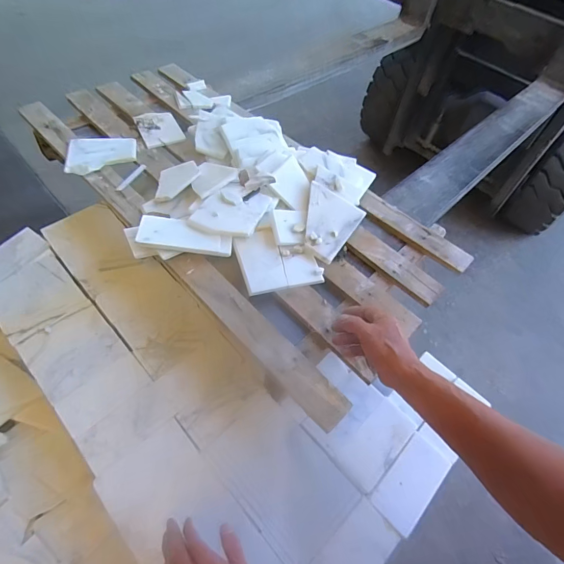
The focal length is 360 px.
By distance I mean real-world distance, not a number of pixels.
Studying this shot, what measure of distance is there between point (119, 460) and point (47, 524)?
219 millimetres

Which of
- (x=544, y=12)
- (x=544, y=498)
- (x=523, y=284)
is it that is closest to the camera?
(x=544, y=498)

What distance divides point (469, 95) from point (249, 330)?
2087mm

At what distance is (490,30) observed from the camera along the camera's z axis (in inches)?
61.61

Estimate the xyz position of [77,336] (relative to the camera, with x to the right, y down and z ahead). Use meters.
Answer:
(-0.395, 0.105, 0.706)

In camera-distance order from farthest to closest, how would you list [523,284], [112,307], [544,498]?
[523,284], [112,307], [544,498]

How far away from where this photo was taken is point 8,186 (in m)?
2.020

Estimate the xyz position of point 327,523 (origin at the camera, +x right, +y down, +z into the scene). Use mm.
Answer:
(71, 376, 568)

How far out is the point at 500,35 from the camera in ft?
5.159

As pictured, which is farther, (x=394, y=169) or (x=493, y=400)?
(x=394, y=169)

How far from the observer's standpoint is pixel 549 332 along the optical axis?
178.2 cm

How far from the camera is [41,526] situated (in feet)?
2.145

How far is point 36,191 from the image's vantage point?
201.4cm

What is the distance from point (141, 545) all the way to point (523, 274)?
215.4 cm

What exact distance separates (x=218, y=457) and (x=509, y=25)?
76.51 inches

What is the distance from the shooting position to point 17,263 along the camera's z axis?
783 millimetres

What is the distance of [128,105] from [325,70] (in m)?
0.719

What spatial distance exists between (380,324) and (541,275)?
203.5 cm

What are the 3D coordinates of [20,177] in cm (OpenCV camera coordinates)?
(-149.0, -59.6, 207.4)

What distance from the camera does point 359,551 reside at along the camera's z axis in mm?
551

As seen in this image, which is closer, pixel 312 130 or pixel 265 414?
pixel 265 414

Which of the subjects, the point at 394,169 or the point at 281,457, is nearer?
the point at 281,457

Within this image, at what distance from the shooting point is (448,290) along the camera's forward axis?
71.13 inches
